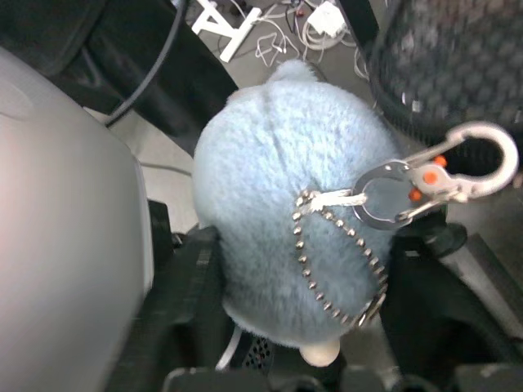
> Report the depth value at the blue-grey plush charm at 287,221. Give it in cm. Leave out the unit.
8.0
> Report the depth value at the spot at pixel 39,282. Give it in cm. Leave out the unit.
9.4
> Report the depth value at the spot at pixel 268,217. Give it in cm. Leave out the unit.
8.1
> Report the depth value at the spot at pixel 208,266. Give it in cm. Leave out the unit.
7.5
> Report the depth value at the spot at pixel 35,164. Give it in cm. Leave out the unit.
10.9
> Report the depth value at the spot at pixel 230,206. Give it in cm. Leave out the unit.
8.4
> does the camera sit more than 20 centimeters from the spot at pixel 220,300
No.
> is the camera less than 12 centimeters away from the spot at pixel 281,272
Yes.
